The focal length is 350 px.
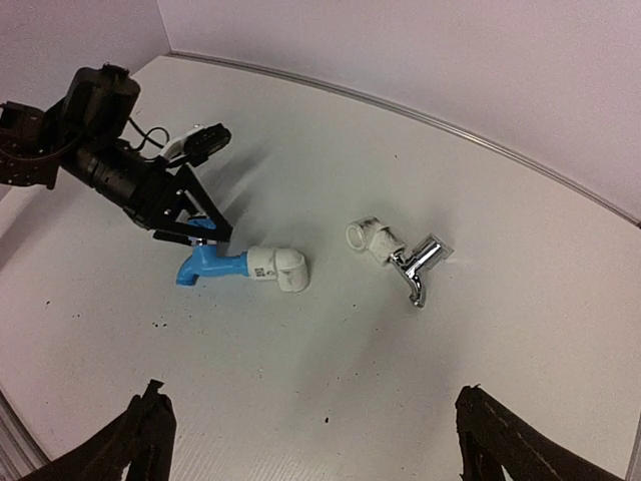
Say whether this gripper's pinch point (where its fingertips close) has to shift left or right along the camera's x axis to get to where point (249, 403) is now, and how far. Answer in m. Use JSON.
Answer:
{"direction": "left", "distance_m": 0.066}

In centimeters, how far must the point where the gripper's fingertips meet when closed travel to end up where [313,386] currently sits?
25.2

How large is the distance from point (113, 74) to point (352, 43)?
0.405 meters

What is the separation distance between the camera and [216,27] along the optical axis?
24.89 inches

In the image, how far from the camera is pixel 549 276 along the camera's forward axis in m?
0.375

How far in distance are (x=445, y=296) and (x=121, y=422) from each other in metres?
0.361

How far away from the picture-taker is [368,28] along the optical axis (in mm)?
486

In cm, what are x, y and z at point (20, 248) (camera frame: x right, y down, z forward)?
(-48.9, 1.1, 43.4)

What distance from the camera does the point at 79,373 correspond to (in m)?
0.333

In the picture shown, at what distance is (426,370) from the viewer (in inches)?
12.97

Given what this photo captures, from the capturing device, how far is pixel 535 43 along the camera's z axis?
0.357 m

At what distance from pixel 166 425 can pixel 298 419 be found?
0.812 feet

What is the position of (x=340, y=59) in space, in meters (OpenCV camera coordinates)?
(0.048, -0.327, 0.564)

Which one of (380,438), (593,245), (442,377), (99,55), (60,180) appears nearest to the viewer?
(380,438)

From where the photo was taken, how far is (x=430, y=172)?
18.41 inches

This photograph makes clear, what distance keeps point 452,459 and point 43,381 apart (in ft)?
1.602

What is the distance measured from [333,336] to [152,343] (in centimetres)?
20.5

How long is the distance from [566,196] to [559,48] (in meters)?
0.229

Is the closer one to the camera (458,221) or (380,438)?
(380,438)

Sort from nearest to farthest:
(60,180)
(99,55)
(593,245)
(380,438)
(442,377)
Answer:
1. (380,438)
2. (442,377)
3. (593,245)
4. (60,180)
5. (99,55)

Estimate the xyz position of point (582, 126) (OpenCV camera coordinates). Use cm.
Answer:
(41.5, -17.6, 40.0)

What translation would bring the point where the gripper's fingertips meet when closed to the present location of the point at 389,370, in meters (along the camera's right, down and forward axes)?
(0.075, 0.081, 0.238)

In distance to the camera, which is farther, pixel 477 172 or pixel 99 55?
pixel 99 55

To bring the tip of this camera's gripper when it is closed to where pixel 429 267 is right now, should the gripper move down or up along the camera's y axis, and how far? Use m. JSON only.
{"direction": "up", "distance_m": 0.024}

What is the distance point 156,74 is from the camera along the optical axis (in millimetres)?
663

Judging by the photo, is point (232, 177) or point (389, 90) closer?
point (232, 177)

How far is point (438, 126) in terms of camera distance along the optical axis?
1.726 ft
